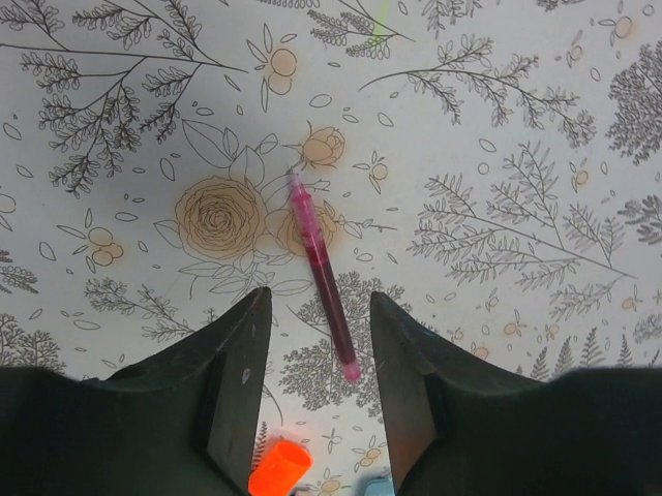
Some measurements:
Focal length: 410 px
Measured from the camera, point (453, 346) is 9.5 centimeters away.
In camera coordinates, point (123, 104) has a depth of 15.7 centimeters.
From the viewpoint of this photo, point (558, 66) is 19.0 centimeters away.
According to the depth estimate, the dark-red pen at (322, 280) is 20.3 centimeters from the camera.
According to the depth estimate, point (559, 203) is 22.1 centimeters from the camera.
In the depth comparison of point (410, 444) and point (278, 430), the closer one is point (410, 444).
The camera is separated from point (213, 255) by 18.9 centimeters.
